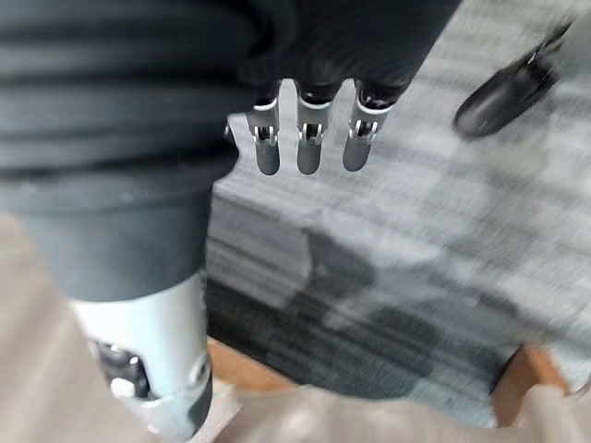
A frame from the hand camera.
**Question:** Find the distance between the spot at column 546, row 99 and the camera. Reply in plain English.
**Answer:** About 39.0 cm from the camera.

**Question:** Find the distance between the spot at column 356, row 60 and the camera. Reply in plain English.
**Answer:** About 6.6 cm from the camera.

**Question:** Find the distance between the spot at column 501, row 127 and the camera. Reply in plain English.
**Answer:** About 41.2 cm from the camera.

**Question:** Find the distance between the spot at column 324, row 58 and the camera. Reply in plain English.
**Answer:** About 6.4 cm from the camera.

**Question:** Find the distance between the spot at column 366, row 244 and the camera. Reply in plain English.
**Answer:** About 51.7 cm from the camera.

